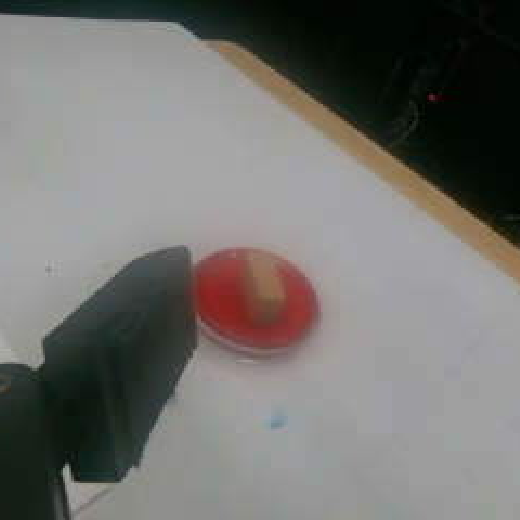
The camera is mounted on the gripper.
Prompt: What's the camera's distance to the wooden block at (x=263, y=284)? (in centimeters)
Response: 25.0 centimeters

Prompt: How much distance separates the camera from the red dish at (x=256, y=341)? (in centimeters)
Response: 24.9 centimeters

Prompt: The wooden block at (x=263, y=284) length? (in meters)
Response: 0.040 meters

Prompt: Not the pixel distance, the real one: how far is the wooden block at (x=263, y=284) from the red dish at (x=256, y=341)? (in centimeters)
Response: 3.0 centimeters

